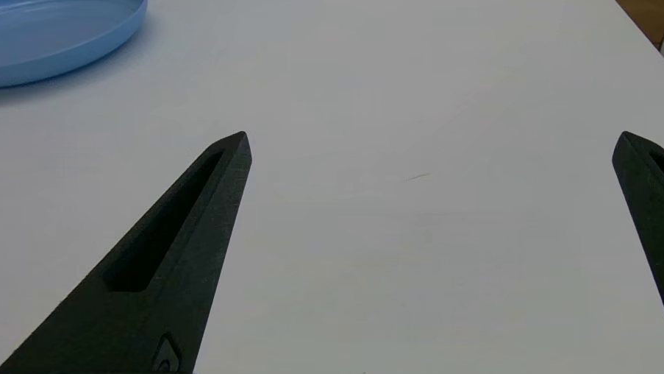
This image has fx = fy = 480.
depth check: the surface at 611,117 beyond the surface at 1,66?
nope
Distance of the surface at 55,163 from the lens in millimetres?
346 millimeters
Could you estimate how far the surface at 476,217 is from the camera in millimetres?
278 millimeters
